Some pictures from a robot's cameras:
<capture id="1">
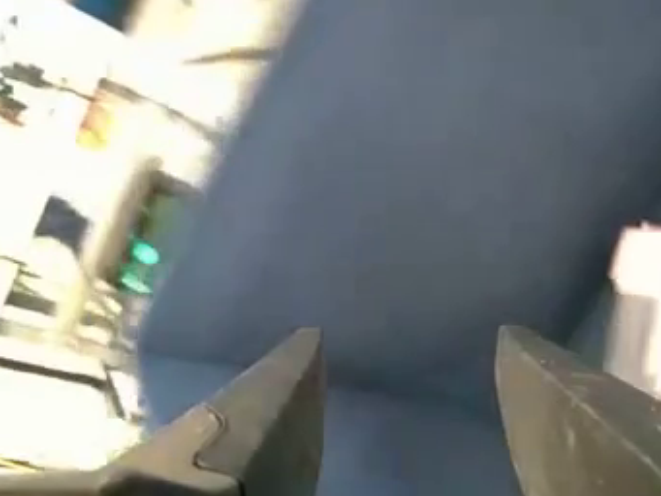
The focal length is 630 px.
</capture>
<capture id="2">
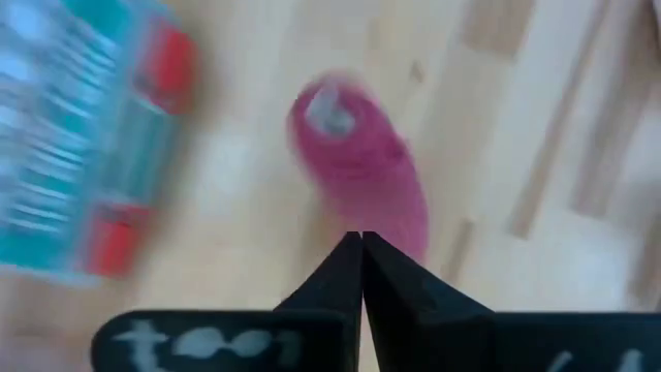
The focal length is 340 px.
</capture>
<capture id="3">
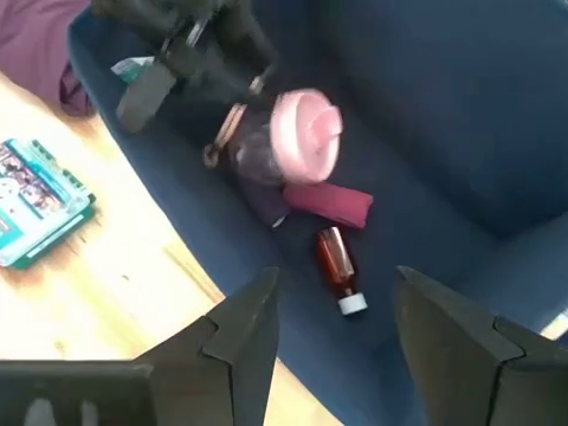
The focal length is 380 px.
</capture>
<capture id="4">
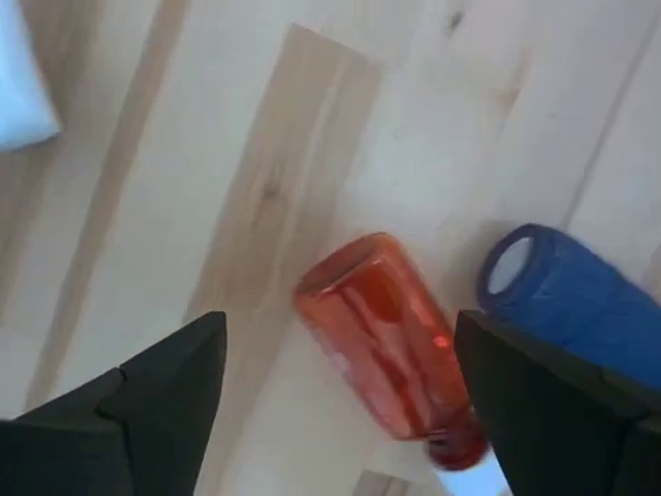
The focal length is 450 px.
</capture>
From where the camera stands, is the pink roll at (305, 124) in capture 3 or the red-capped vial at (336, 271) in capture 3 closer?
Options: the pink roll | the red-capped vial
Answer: the pink roll
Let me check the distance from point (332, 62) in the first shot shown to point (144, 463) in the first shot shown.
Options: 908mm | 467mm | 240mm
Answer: 240mm
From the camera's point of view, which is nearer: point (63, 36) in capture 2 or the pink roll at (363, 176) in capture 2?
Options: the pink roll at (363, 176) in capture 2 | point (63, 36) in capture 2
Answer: point (63, 36) in capture 2
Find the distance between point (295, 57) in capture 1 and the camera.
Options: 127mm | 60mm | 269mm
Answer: 269mm
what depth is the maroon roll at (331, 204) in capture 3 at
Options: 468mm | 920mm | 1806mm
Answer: 468mm
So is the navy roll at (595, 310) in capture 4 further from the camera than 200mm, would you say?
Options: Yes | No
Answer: No
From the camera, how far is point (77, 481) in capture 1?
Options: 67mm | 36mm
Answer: 36mm
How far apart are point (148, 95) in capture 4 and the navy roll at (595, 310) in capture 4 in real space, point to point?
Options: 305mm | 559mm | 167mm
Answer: 167mm
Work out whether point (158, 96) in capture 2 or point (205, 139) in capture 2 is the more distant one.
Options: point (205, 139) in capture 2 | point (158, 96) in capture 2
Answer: point (205, 139) in capture 2
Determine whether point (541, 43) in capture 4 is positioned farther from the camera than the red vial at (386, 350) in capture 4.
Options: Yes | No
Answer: Yes
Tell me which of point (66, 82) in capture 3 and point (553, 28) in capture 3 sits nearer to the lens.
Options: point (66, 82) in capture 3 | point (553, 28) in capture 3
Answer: point (553, 28) in capture 3
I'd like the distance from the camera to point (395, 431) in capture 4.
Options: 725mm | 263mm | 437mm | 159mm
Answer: 159mm
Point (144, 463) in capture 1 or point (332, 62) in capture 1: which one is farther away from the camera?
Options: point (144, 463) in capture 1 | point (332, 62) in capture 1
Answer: point (332, 62) in capture 1
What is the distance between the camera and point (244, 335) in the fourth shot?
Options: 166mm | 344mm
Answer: 166mm
